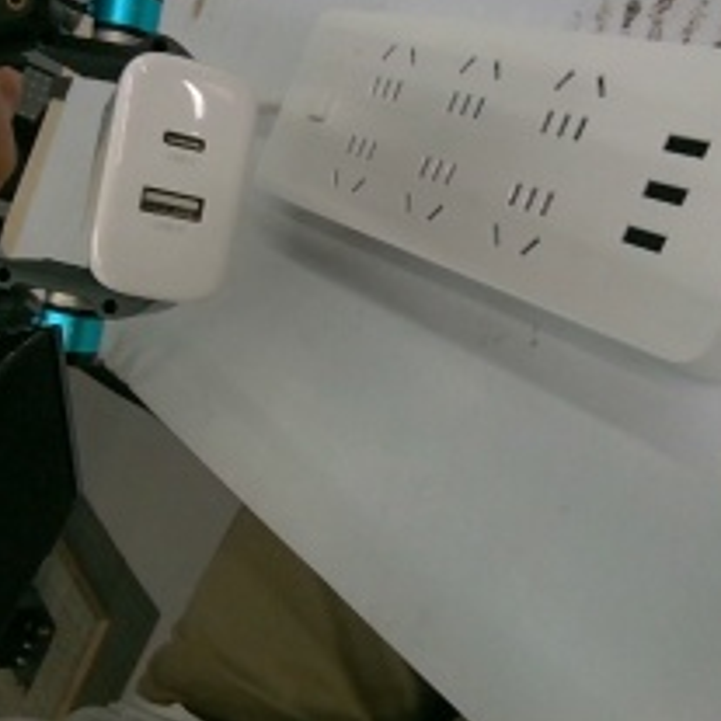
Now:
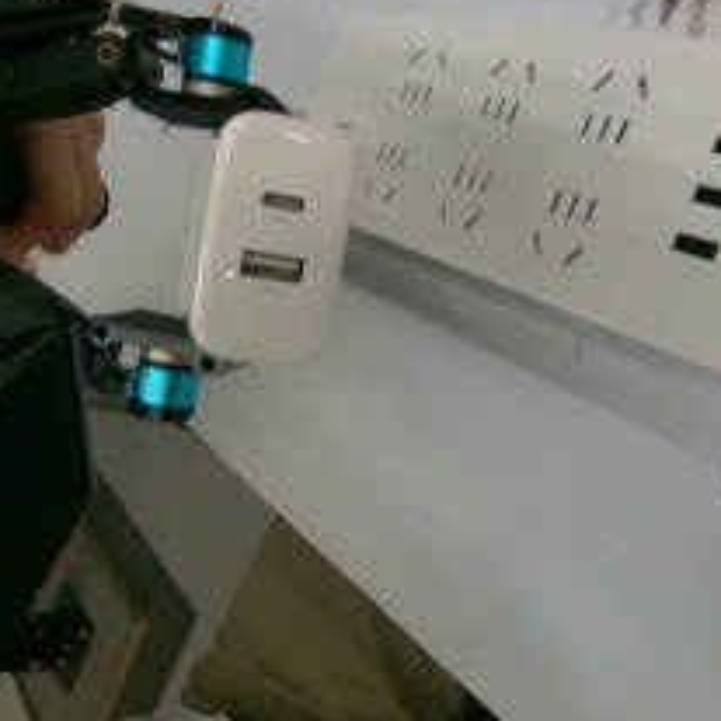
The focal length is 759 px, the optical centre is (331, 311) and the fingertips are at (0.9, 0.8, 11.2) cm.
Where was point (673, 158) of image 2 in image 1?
[627, 155]
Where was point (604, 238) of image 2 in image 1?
[559, 230]
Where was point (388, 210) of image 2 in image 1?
[355, 200]
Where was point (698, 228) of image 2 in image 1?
[648, 221]
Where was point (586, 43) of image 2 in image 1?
[550, 44]
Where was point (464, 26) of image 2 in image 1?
[436, 25]
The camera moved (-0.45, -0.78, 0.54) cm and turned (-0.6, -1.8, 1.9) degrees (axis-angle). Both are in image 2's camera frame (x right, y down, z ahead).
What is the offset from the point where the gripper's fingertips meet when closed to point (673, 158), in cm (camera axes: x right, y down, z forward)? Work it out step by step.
In image 1: (627, 155)
Lens distortion: small
With the camera's turn undone = (627, 155) rotated by (0.6, 1.8, -1.9) degrees = (650, 134)
Shift in y = 134 − 158 = -24 px
Pixels from centre = 134 − 311 = -177 px
Depth = (focal length × move down − pixels from centre × move ahead) ÷ shift = (759 × (-0.78) − (-177) × 0.54) ÷ (-24) = (-592.02 − (-95.58)) ÷ (-24) = -496.44 ÷ (-24) = 20.7 cm
Right of the camera = (x − centre x) × depth ÷ focal length = (673 − 331) × 20.7 ÷ 759 = 9.3 cm
Down from the camera = (y − centre y) × depth ÷ focal length = (158 − 311) × 20.7 ÷ 759 = -4.2 cm
Offset = (right, down, depth) − fingertips = (9.3, -4.2, 20.7) − (0.9, 0.8, 11.2) = (8.4, -5.0, 9.5) cm
Between the fingers? no
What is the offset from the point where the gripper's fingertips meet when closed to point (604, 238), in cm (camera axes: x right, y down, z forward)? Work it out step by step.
In image 1: (559, 230)
Lens distortion: small
With the camera's turn undone = (559, 230) rotated by (0.6, 1.8, -1.9) degrees = (583, 213)
Shift in y = 213 − 238 = -25 px
Pixels from centre = 213 − 311 = -98 px
Depth = (focal length × move down − pixels from centre × move ahead) ÷ shift = (759 × (-0.78) − (-98) × 0.54) ÷ (-25) = (-592.02 − (-52.92)) ÷ (-25) = -539.1 ÷ (-25) = 21.6 cm
Right of the camera = (x − centre x) × depth ÷ focal length = (604 − 331) × 21.6 ÷ 759 = 7.8 cm
Down from the camera = (y − centre y) × depth ÷ focal length = (238 − 311) × 21.6 ÷ 759 = -2.1 cm
Offset = (right, down, depth) − fingertips = (7.8, -2.1, 21.6) − (0.9, 0.8, 11.2) = (6.9, -2.9, 10.4) cm
Between the fingers? no
